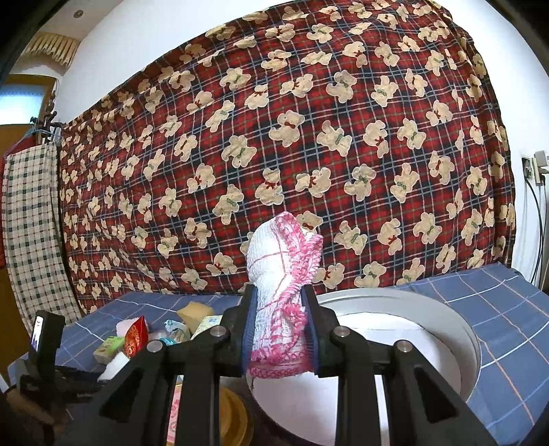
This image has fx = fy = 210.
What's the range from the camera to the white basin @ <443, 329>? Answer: 205 mm.
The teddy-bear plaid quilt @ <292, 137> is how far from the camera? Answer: 390 mm from the camera.
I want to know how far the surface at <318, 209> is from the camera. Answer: It's roughly 422 mm from the lens.
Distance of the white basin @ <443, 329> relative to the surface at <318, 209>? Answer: roughly 321 mm
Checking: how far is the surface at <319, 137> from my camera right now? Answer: Depth: 386 mm.
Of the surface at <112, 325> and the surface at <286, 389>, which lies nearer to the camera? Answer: I'd say the surface at <286, 389>.
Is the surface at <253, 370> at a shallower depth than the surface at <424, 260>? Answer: yes
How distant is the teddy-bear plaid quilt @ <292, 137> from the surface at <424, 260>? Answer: Around 405 mm, point to point.
